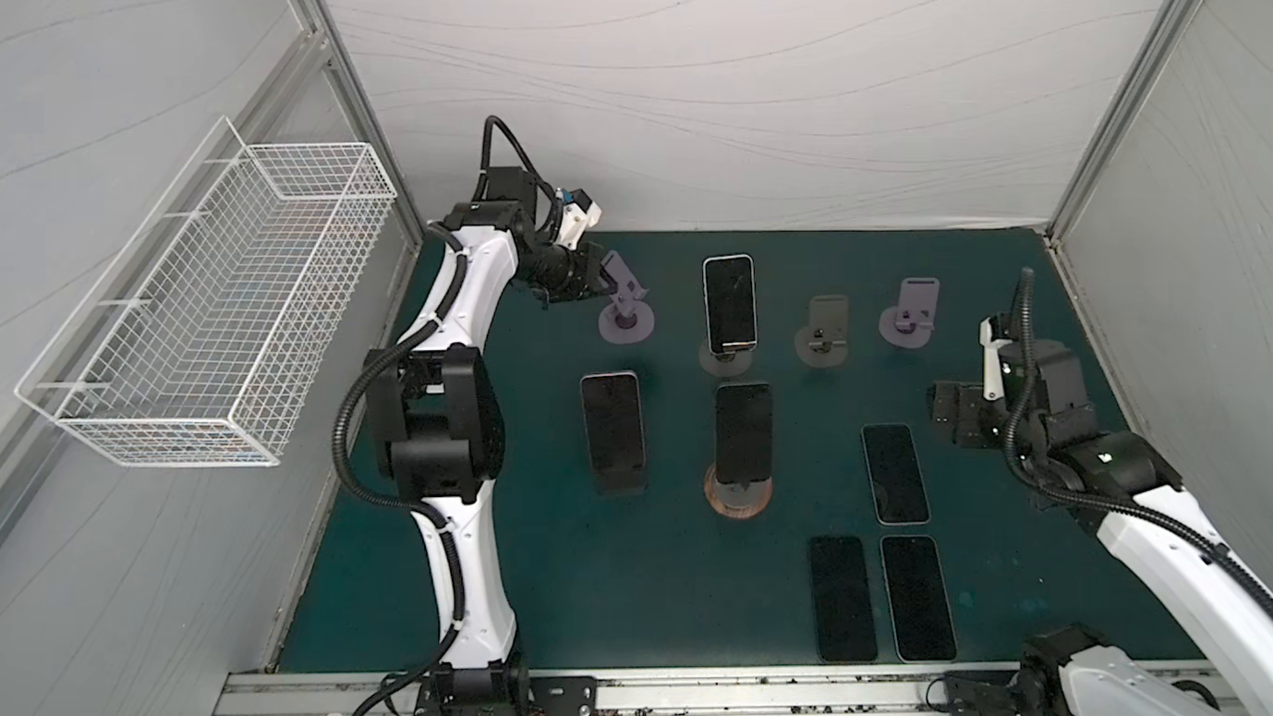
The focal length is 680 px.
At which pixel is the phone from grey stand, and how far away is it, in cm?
(915, 578), 84.2 cm
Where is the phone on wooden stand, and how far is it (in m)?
(744, 408), 0.825 m
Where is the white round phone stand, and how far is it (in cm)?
(730, 361), 106.5 cm
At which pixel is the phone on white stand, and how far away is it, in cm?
(727, 280), 98.0 cm
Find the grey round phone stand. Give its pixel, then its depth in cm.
(821, 342), 104.1 cm
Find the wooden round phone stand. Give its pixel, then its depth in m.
(735, 501), 0.911 m
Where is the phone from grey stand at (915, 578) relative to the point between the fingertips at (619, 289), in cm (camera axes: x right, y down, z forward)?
38.4, 36.1, -10.9
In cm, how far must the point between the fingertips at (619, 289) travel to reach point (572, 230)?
11.2
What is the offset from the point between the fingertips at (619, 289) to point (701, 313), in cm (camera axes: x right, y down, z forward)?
11.5, 3.5, 3.9
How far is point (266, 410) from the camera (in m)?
0.589
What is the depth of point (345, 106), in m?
1.033
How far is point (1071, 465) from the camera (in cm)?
55.8
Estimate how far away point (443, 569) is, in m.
0.602
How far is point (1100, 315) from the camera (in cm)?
117.9
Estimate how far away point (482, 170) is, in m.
0.811
